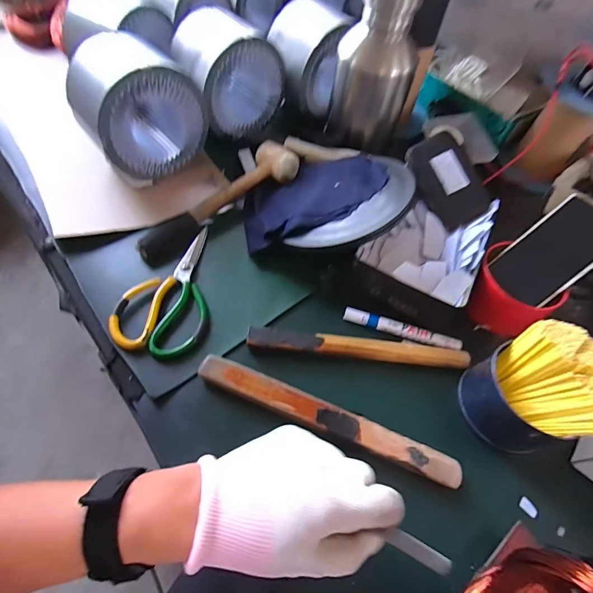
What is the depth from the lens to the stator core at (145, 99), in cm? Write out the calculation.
Edges: (87, 38), (184, 166)
True span parallel to the image plane: about 22.4 cm
Span in pixels = sqrt((184 - 87)^2 + (166 - 38)^2) = 161 px
Focal length: about 350 px
Depth = focal length * true span / span in pixels = 350 * 22.4 / 161 = 48.7 cm
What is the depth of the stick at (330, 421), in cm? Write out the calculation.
Edges: (201, 364), (462, 477)
True span parallel to the image plane: about 29.0 cm
Span in pixels = sqrt((462 - 201)^2 + (477 - 364)^2) = 284 px
Depth = focal length * true span / span in pixels = 350 * 29.0 / 284 = 35.7 cm
